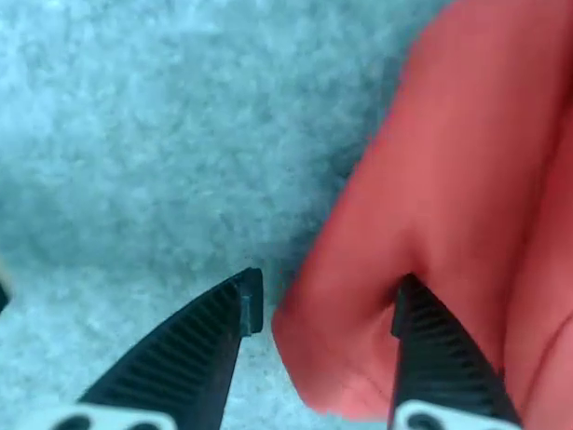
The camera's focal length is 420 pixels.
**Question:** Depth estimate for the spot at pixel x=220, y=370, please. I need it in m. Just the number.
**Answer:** 0.096

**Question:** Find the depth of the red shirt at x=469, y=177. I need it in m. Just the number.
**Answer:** 0.103

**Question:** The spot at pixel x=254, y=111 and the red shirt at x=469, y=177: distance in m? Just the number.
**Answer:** 0.055

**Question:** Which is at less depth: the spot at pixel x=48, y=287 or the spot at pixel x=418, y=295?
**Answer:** spot at pixel x=418, y=295

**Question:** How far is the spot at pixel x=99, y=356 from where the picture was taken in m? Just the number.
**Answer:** 0.150

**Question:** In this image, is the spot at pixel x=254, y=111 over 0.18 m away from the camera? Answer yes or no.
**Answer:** No.

